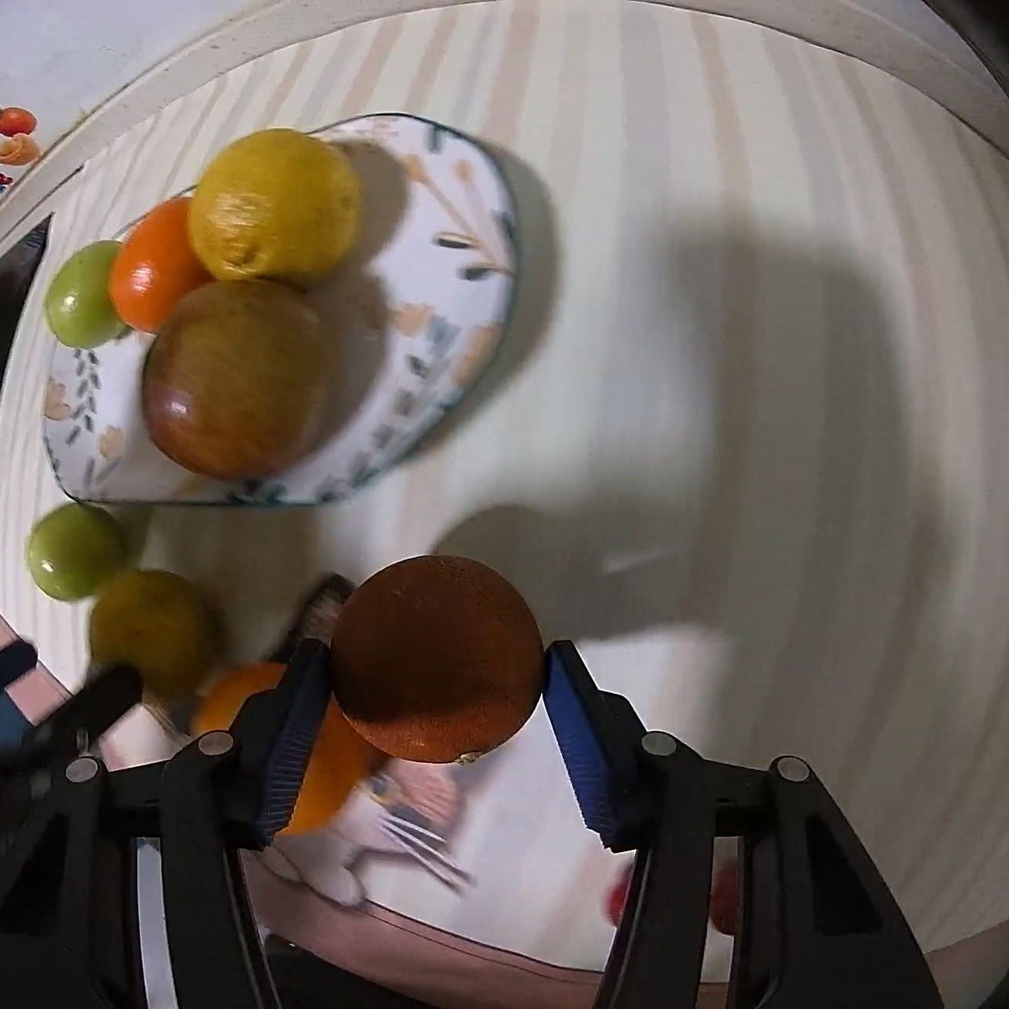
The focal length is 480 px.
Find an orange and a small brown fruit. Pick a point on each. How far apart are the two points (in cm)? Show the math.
Orange: at (341, 758), depth: about 13.9 cm
Small brown fruit: at (436, 646), depth: about 9.9 cm
Offset in the image plane: about 5.7 cm
Depth offset = 13.9 - 9.9 = 4.0 cm
Total distance = sqrt(offset in the image plane^2 + depth offset^2) = sqrt(5.7^2 + 4.0^2) = 7.0 cm
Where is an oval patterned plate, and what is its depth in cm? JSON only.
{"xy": [414, 310], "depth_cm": 15.1}
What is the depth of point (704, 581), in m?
0.130
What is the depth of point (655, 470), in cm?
13.5
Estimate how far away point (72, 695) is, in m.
0.117
